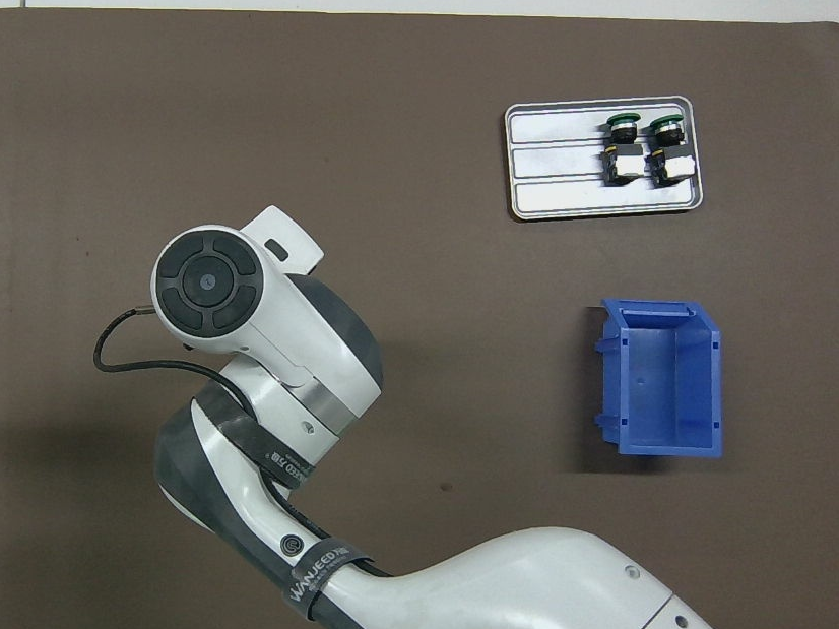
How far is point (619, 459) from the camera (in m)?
0.838
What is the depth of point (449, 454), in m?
0.843
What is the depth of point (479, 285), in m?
0.857
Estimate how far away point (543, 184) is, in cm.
86.8
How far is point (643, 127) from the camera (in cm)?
86.4
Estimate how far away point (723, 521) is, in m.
0.838
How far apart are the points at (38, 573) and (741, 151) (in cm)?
100.4
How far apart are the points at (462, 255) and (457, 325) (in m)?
0.087
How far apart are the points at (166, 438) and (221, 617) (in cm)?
44.0
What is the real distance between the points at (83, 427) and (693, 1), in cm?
93.4
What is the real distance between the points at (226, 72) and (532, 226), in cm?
43.2
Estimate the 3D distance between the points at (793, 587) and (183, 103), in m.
0.948
